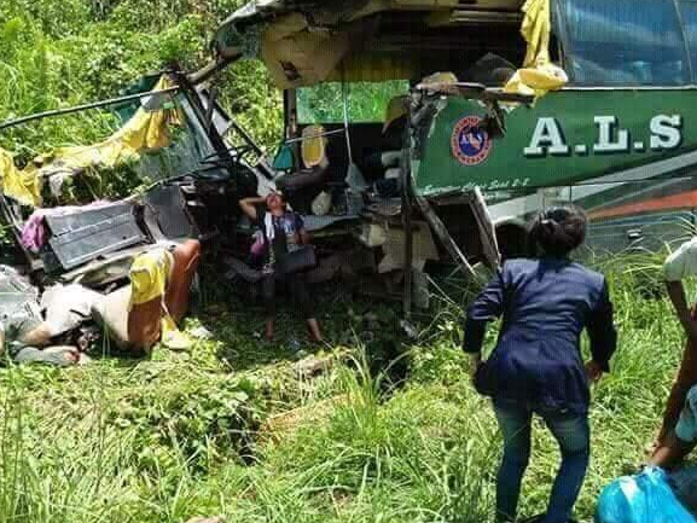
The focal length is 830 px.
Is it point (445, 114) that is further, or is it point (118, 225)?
point (118, 225)

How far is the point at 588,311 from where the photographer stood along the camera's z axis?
3321mm

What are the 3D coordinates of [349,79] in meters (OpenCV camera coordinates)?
(0.01, -1.70, 7.75)

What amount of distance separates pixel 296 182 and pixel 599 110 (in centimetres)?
252

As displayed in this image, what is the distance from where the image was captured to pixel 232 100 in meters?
11.3

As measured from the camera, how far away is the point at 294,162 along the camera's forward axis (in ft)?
26.2

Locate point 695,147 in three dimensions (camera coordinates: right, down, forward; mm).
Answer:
(2636, -864, 6398)

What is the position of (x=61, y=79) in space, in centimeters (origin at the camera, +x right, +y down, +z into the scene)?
(-325, -206, 928)

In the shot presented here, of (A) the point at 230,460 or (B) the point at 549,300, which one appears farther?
(A) the point at 230,460

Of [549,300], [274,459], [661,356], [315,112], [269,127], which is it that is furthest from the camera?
[269,127]

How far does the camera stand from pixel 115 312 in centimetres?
560

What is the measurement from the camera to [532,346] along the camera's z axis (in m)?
3.27

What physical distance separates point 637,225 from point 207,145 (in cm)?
383

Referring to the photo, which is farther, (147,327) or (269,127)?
(269,127)

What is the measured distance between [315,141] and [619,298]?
3.20 m

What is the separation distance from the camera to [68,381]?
16.7 feet

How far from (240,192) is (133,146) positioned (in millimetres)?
1103

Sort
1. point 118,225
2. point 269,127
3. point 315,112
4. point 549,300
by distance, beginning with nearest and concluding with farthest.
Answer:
point 549,300, point 118,225, point 315,112, point 269,127

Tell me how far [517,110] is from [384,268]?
1.42m

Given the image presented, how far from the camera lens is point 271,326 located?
20.2 ft

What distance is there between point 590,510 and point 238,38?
411cm

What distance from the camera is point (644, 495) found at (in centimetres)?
358

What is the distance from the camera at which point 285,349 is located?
5.96 m
